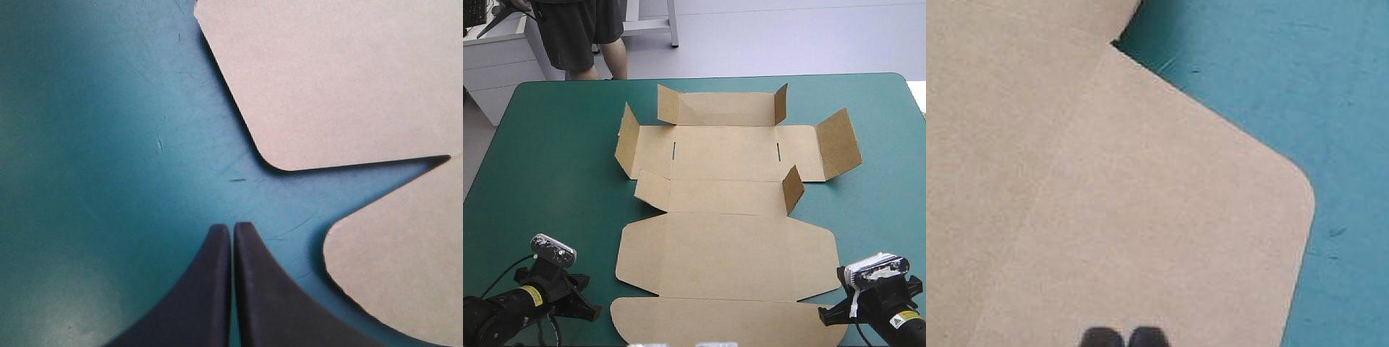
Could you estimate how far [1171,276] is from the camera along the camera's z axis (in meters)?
0.259

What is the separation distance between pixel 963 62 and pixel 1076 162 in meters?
0.069

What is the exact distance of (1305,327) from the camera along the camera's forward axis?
0.255 metres

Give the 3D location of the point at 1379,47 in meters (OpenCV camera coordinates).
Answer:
(0.098, -0.056, 0.327)

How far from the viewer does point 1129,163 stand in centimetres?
28.3

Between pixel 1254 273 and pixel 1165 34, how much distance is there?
119 mm

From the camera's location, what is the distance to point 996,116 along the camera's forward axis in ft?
0.947

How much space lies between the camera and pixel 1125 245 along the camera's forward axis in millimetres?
264

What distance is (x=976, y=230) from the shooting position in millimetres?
261

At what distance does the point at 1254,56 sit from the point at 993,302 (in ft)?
0.513

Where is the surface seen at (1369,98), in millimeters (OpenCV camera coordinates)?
(89, -32, 311)

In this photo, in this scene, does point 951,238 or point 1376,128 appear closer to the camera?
point 951,238

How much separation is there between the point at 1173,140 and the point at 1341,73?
83mm

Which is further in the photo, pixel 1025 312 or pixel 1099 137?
pixel 1099 137

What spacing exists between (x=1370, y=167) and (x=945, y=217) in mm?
167

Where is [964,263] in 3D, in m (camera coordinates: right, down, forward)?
(-0.069, 0.032, 0.254)

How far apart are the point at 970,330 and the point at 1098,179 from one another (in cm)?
7.5

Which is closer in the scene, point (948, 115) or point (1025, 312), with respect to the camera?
point (1025, 312)

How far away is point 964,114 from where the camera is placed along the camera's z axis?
0.288m

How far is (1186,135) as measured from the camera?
0.960 ft

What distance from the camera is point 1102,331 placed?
0.382 ft
